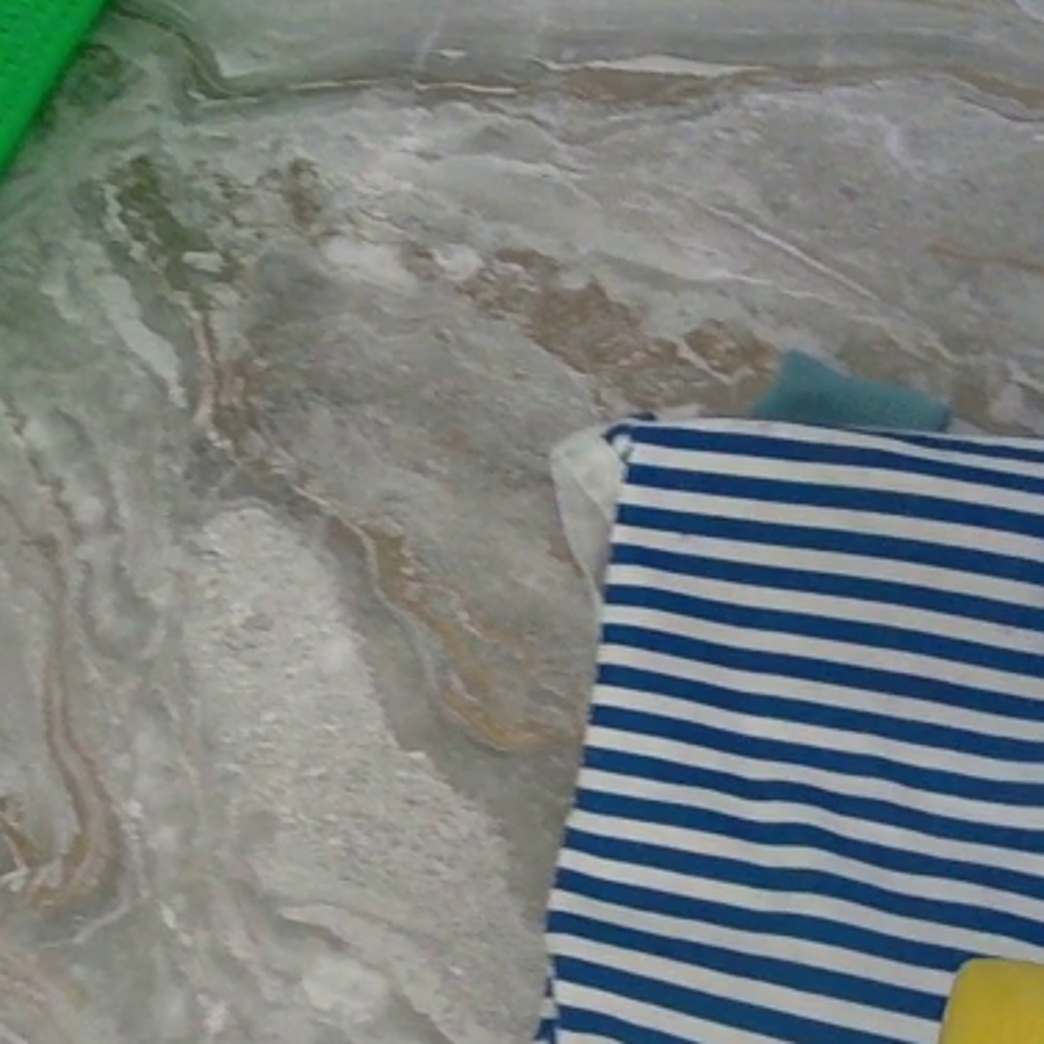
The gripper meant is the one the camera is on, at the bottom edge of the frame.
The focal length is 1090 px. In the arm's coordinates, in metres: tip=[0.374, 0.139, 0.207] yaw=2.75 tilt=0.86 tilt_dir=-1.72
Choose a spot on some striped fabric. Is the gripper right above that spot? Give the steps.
Striped fabric: pixel (940, 693)
Where the gripper would land: (594, 1035)
Gap right in the image ≈ 0.078 m
Gap up in the image ≈ 0.066 m
Image right, in the arm's axes = (cos(yaw), sin(yaw)) = (cos(2.75), sin(2.75)) = (-0.924, 0.382)
Image up, in the arm's axes = (-sin(yaw), cos(yaw)) = (-0.382, -0.924)
Move = gap right * image right + gap up * image up = 0.078 * (-0.924, 0.382) + 0.066 * (-0.382, -0.924) = (-0.097, -0.031) m
Target = tip + move = (0.374, 0.139) + (-0.097, -0.031) = (0.277, 0.108) m
Distance to move = sqrt((-0.097)^2 + (-0.031)^2) = 0.102 m
Lined up (within 0.02 m)? 0.102 >= 0.02, so no
